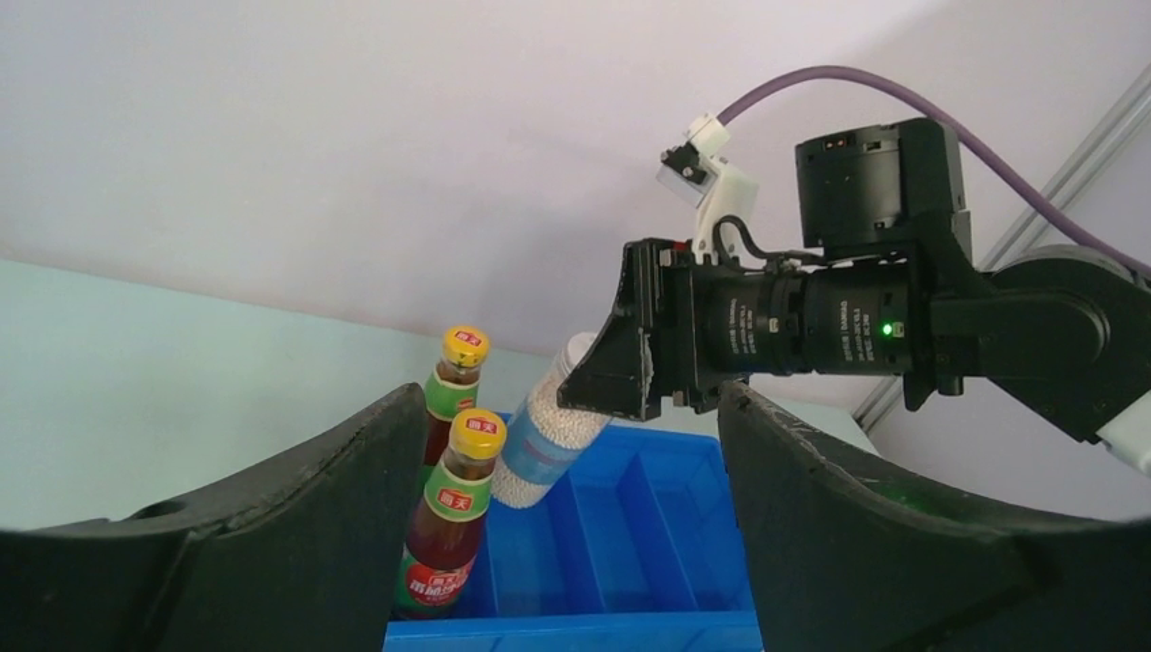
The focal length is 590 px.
What's the actual width across the yellow-green cap at pixel (477, 435)?
0.033 m

What is the distance between the yellow-green cap at pixel (477, 435) and the tall bottle at pixel (441, 544), measured point to point?
0.087 m

Looking at this photo, is the yellow-green cap at pixel (477, 435) or the blue plastic divided tray at pixel (569, 550) farther from where the picture was taken?
the blue plastic divided tray

